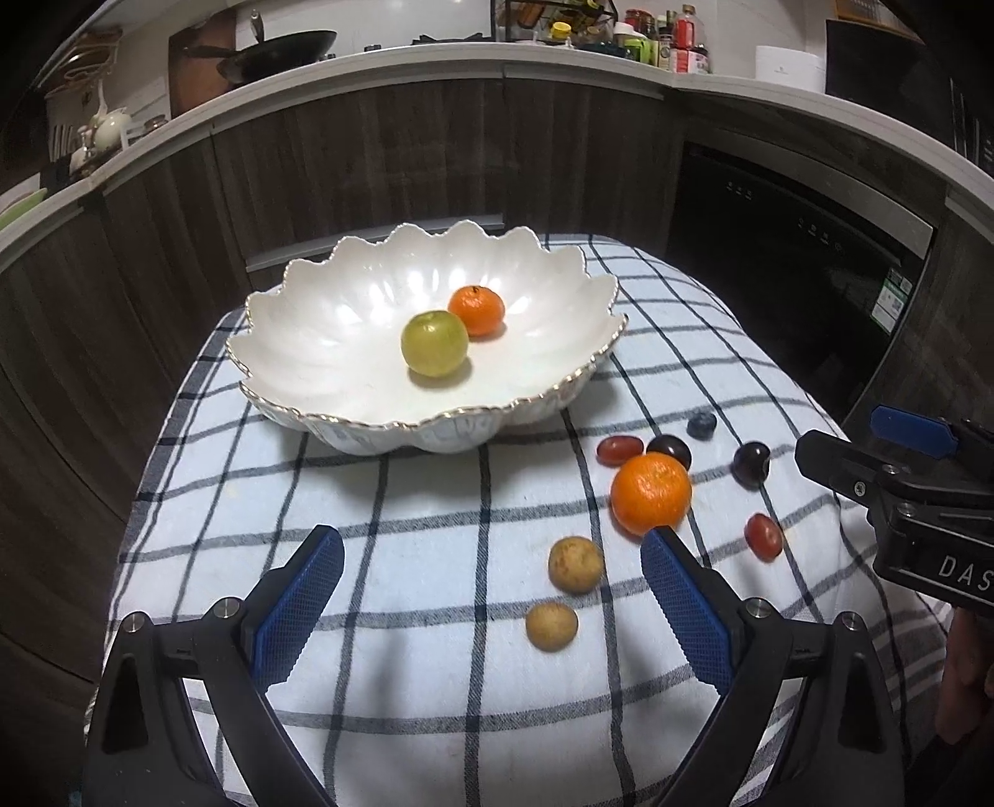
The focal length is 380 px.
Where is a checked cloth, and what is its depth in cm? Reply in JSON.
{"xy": [419, 696], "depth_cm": 13.3}
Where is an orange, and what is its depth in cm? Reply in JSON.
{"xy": [650, 488], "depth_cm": 17.2}
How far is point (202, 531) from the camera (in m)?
0.18
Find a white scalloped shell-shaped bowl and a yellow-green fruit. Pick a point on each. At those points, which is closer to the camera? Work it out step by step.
White scalloped shell-shaped bowl: at (319, 357), depth: about 28.5 cm
Yellow-green fruit: at (433, 340), depth: about 24.2 cm
Depths: 24.2 < 28.5
Answer: yellow-green fruit
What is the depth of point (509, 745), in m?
0.12
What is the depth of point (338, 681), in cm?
13.5
